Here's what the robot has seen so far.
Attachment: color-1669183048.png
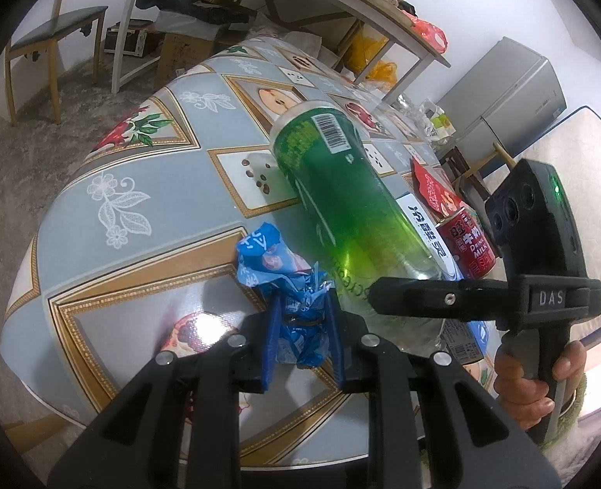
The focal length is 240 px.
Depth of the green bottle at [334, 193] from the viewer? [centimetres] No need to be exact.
14
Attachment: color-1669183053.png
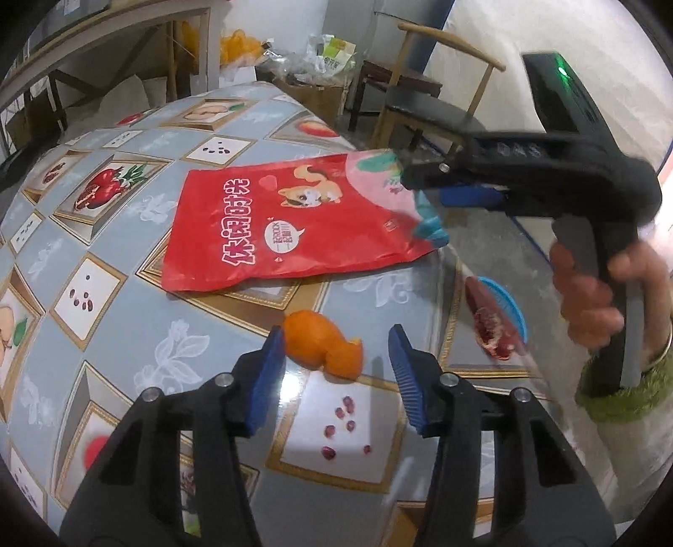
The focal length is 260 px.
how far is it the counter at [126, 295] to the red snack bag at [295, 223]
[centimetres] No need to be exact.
14
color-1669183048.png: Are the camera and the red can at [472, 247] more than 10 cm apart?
yes
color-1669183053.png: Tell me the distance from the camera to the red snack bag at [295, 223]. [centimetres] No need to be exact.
19
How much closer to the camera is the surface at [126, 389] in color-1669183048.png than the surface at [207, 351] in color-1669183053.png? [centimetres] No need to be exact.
8
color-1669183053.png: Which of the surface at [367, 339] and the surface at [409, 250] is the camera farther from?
surface at [409, 250]
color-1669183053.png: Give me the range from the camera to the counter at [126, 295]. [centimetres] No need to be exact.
13
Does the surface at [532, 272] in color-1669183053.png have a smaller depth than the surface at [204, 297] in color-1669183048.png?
no
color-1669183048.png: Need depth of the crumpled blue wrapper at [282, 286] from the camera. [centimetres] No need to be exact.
11
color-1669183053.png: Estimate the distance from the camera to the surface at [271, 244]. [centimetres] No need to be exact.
18
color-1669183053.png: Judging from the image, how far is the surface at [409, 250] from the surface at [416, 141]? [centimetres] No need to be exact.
139
